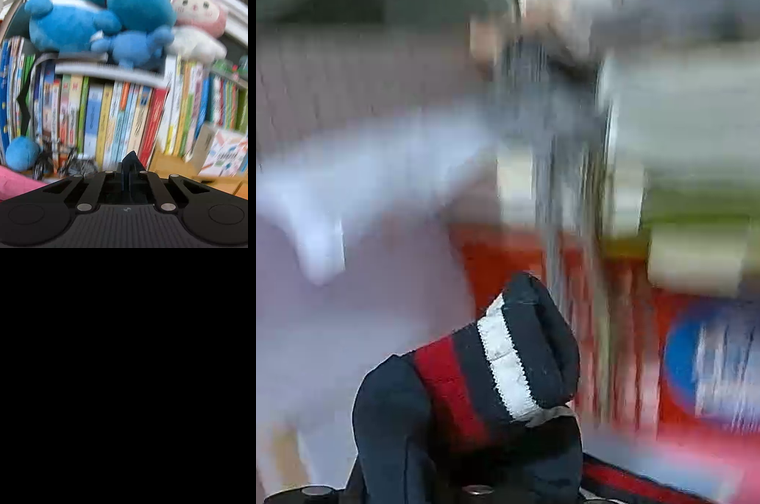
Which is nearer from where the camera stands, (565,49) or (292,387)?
(292,387)

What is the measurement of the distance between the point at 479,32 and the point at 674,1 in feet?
0.658

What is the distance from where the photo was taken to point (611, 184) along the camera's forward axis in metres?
0.276

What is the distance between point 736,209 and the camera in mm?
231

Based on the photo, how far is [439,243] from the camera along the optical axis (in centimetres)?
35.5

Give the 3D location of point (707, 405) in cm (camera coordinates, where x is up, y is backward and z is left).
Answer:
(-8.6, -30.3, -12.1)

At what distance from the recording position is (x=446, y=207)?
0.358m

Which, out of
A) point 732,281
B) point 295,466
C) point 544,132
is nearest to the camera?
point 732,281

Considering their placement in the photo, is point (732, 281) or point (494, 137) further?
point (494, 137)

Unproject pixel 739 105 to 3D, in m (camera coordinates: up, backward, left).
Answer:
(0.068, -0.229, -0.107)

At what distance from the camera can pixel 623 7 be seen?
0.856 feet

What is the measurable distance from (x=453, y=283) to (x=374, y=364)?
82mm

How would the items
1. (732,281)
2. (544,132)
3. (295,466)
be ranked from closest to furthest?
(732,281)
(295,466)
(544,132)

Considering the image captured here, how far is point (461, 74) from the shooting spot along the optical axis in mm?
393

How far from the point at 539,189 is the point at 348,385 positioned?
15.3 cm

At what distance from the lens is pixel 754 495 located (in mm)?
257

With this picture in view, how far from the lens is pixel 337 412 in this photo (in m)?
0.286

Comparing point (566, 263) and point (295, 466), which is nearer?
point (295, 466)

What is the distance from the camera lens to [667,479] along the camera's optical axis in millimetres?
282

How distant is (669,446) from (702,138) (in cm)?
18.1

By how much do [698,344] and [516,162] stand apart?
0.476 feet

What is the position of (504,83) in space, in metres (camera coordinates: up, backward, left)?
(0.119, -0.377, -0.001)

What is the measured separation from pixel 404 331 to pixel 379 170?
0.125 m
